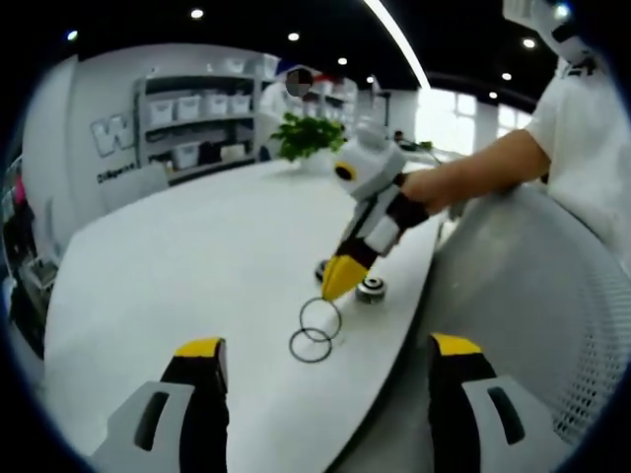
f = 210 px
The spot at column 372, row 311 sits 243 millimeters from the camera.
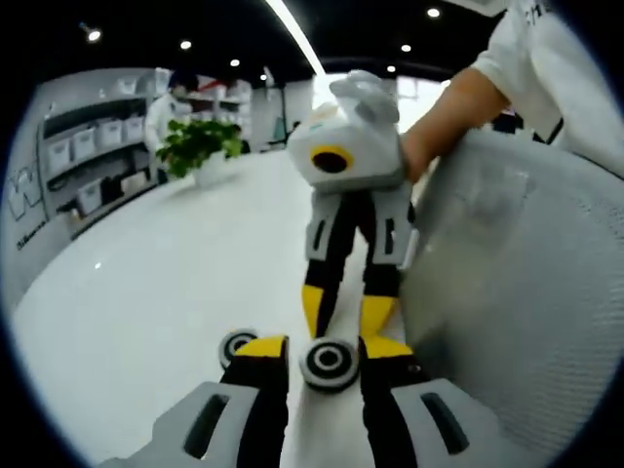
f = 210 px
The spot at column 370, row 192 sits 157 millimeters from the camera.
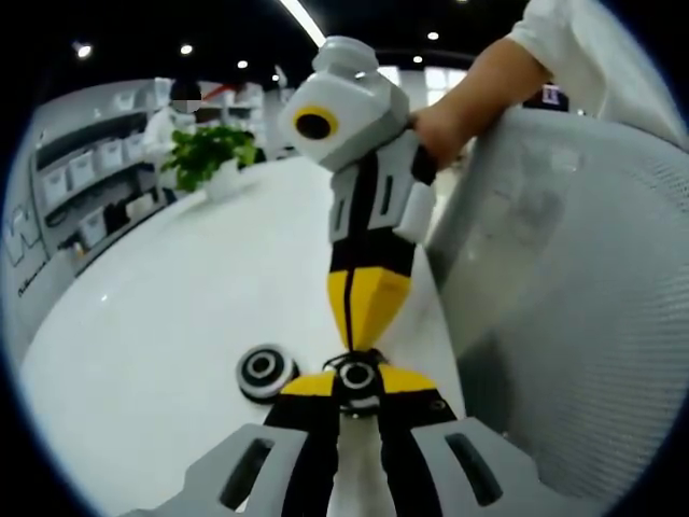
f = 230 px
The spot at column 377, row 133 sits 122 millimeters from the camera.
